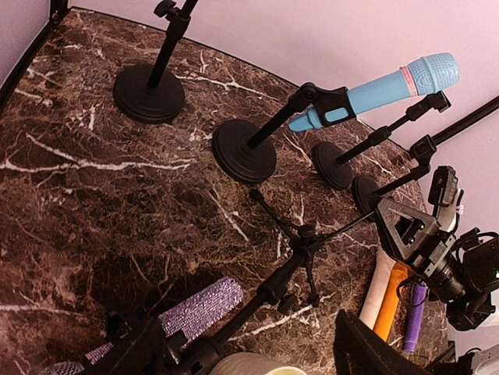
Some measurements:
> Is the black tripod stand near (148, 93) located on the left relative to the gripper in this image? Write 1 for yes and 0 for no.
1
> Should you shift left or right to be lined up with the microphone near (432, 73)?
Right
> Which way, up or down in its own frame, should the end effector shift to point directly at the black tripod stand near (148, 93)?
Up
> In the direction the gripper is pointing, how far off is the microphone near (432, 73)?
Approx. 19.5 cm
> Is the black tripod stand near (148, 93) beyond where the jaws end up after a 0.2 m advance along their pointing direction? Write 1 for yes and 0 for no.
1
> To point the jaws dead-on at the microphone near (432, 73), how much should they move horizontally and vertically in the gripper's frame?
20.5 cm right; 11.1 cm up
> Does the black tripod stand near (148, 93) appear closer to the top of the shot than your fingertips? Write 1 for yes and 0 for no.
1
